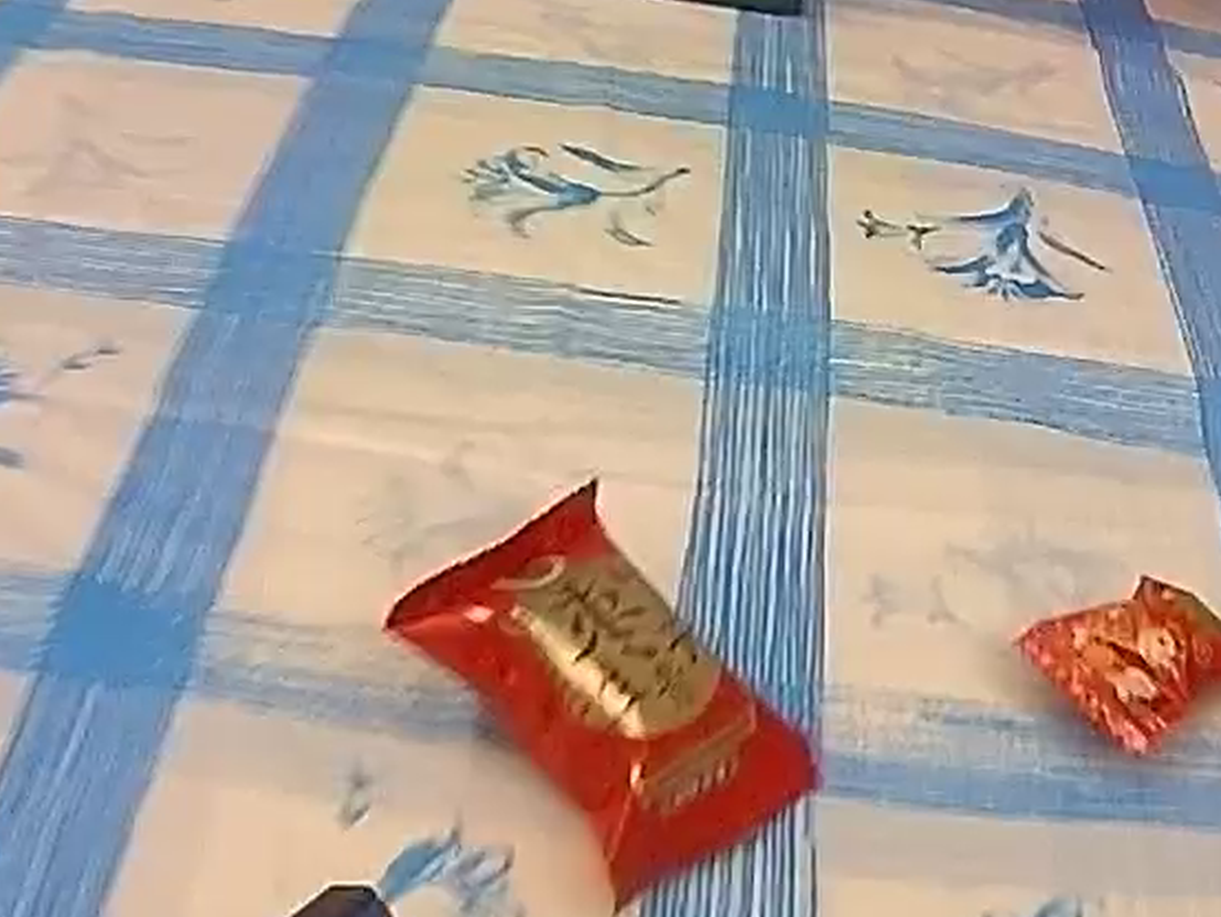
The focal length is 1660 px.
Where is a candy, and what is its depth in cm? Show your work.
Location: (673, 757)
Opposite edges: (485, 552), (729, 842)
Span in pixels = sqrt((729 - 485)^2 + (842 - 552)^2) = 379 px
Physical span ≈ 6.5 cm
Depth = focal length * physical span / span in pixels = 1660 * 6.5 / 379 = 28.5 cm
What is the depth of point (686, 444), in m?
0.356
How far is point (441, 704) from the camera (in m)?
0.292
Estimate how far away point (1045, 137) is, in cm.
48.6
